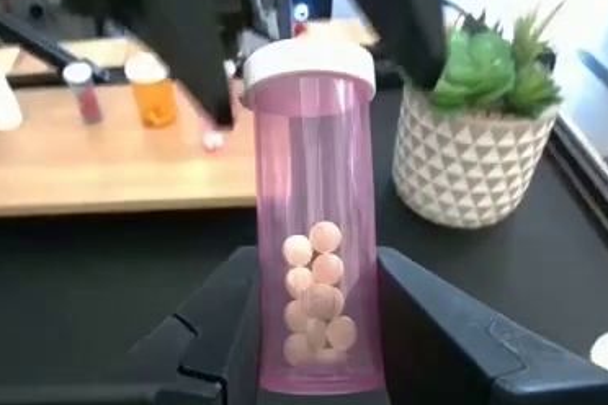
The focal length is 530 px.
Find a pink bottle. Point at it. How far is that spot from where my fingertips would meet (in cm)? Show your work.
Where the fingertips would meet: pixel (329, 277), depth ≈ 10.9 cm
Pink bottle: pixel (308, 75), depth ≈ 9.7 cm
Ahead = object depth - fingertip depth = 9.7 - 10.9 = -1.2 cm
Right of the fingertips ≈ -0.5 cm
Down from the fingertips ≈ -3.9 cm
Total distance = √(ahead² + right² + down²) = √((-1.2)² + (-0.5)² + (-3.9)²) = 4.1 cm
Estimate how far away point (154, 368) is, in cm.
6.1
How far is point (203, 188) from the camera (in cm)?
49.8
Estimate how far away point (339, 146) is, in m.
0.10
